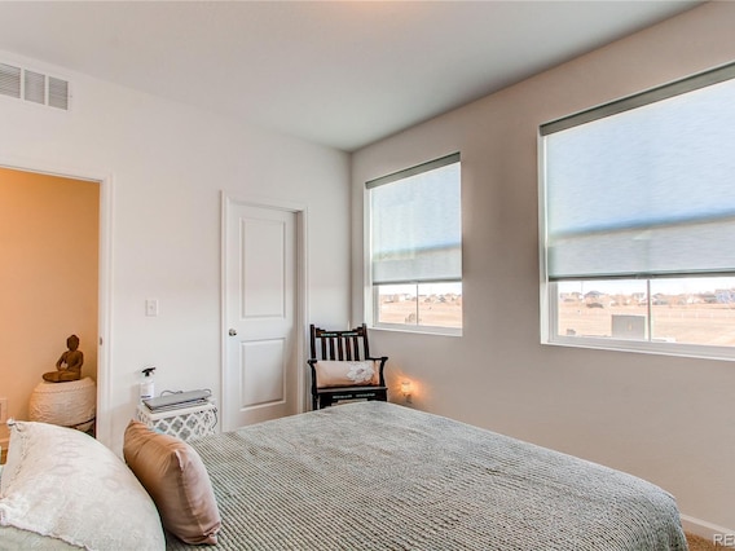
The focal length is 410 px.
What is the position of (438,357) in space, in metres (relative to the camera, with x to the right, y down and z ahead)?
(0.58, 0.68, 3.34)

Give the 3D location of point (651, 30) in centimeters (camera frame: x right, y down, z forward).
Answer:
(156, -134, 218)

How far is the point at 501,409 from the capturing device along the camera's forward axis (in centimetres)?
287

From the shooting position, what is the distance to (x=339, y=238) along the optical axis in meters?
4.15

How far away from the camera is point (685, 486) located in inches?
80.2

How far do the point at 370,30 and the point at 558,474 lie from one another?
90.5 inches

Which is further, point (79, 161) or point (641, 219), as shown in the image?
point (79, 161)

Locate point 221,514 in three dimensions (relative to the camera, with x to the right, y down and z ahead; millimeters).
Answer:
(-413, 680, 1181)

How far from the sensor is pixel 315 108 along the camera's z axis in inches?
127

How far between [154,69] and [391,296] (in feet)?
8.33

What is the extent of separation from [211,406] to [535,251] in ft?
8.17

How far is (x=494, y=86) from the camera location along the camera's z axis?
2.86m

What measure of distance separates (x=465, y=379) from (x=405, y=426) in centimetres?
135

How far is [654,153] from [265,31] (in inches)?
88.9

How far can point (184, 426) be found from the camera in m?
2.81

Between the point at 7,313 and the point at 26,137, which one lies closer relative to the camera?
the point at 26,137

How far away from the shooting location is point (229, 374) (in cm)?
345

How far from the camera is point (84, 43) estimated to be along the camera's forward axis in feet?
7.93

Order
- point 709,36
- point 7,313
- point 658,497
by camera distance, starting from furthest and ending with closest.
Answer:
point 7,313 > point 709,36 > point 658,497

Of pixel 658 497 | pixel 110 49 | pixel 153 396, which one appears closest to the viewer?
pixel 658 497

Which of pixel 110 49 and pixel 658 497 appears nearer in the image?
pixel 658 497

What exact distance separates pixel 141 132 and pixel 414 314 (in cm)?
257

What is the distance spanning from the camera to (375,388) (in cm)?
334
